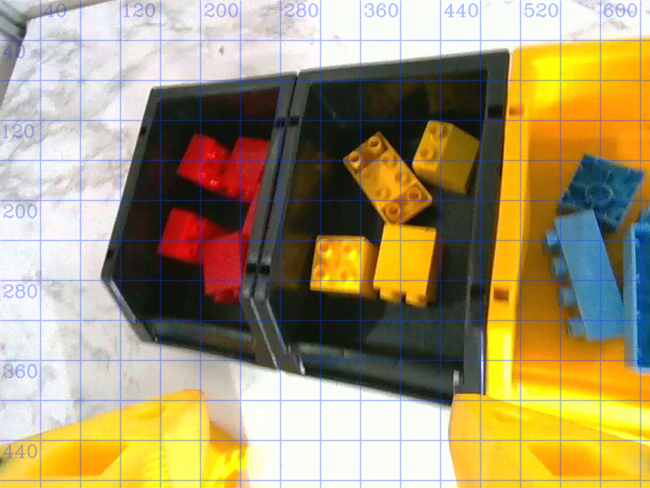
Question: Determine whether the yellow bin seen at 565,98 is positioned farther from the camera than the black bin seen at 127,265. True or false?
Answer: False.

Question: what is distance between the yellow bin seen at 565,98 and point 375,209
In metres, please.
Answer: 0.130

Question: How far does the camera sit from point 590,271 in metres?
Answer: 0.220

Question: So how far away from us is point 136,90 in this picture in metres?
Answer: 0.453

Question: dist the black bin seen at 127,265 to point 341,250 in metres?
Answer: 0.148

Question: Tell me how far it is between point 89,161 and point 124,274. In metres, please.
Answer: 0.215

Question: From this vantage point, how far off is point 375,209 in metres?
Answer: 0.307

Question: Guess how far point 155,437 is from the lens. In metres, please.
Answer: 0.070

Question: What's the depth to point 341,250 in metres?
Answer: 0.267

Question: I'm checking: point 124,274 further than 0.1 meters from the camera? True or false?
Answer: True.

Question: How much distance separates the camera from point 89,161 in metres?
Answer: 0.455

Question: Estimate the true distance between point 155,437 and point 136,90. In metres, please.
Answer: 0.456

